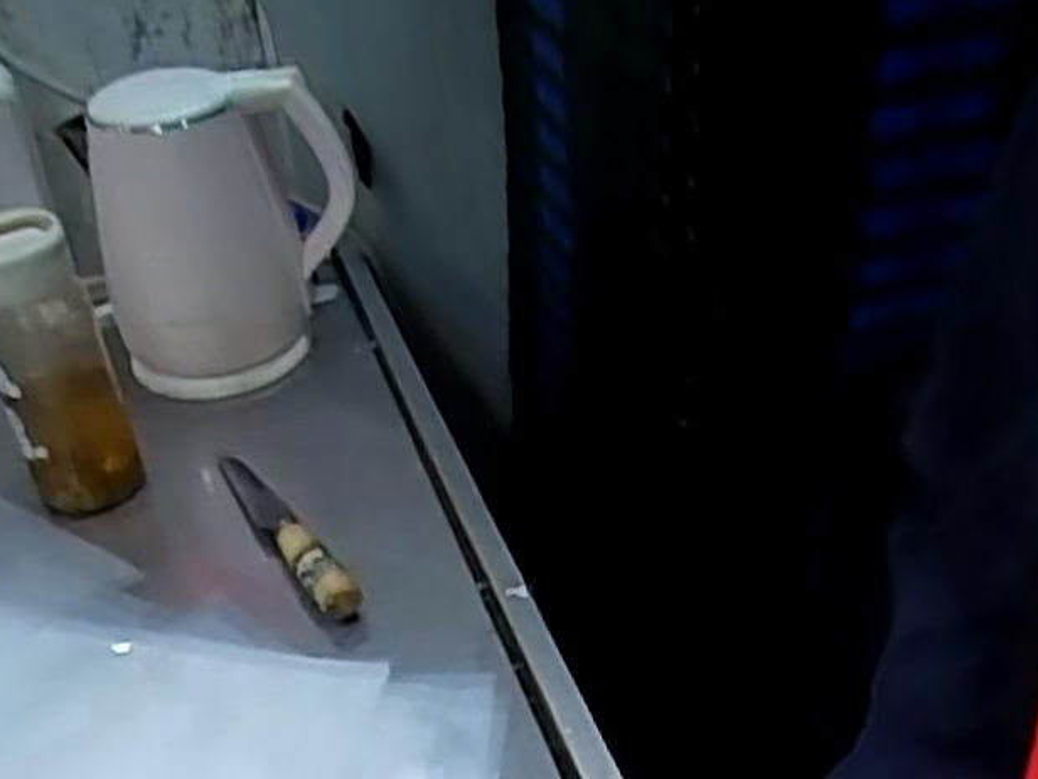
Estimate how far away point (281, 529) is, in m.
0.787
